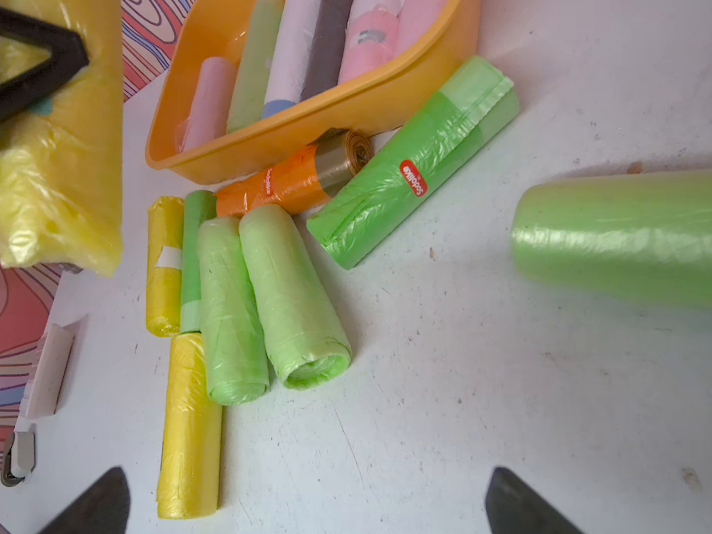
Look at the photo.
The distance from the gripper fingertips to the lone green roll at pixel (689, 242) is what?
16.9 cm.
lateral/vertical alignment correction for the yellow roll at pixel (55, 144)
Left: 12.5 cm, up: 5.9 cm.
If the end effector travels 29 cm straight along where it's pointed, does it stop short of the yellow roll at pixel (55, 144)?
No.
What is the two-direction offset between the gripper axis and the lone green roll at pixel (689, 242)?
Right: 14.8 cm, up: 3.3 cm.
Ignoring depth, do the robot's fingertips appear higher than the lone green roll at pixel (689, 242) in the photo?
No.
